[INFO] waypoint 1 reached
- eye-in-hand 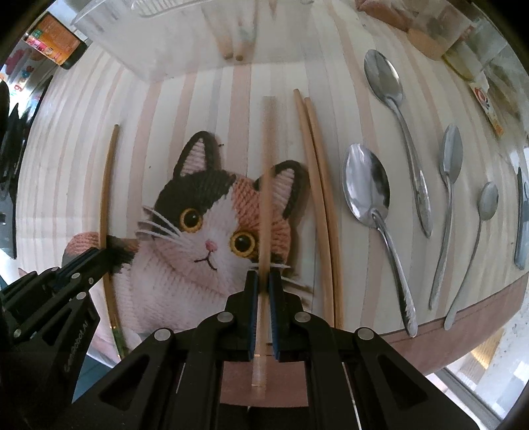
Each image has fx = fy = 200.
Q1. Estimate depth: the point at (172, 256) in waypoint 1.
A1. Around 133 mm.

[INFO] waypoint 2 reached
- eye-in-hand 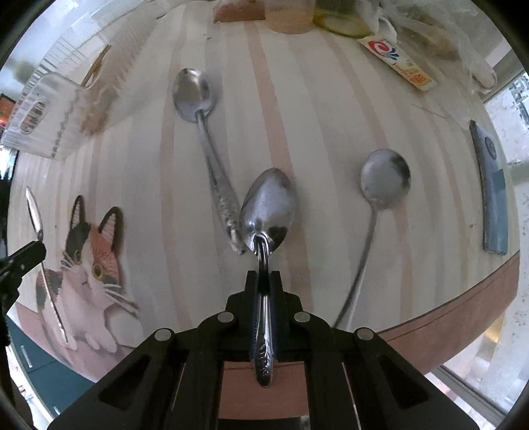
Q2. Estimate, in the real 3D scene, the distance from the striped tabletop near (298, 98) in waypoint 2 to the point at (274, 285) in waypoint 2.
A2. Roughly 137 mm in a straight line.

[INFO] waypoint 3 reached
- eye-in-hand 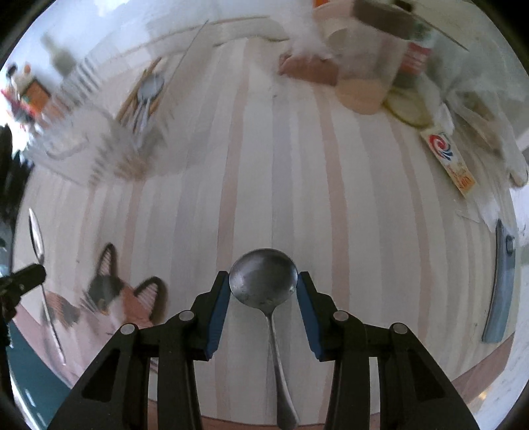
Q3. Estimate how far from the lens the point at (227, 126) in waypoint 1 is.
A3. That's 130 mm.

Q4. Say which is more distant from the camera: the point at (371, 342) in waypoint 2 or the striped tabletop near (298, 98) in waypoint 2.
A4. It would be the striped tabletop near (298, 98) in waypoint 2.

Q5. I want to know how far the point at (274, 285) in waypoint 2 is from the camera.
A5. 96 mm or so.

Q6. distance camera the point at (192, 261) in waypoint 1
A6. Its depth is about 132 mm.

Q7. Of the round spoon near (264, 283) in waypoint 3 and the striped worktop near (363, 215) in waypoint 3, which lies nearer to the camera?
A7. It's the round spoon.

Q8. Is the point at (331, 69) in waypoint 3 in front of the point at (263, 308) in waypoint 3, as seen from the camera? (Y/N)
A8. N

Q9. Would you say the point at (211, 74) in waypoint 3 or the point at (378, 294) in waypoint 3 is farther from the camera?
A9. The point at (211, 74) in waypoint 3 is more distant.

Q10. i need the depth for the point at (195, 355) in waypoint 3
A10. Roughly 61 mm.

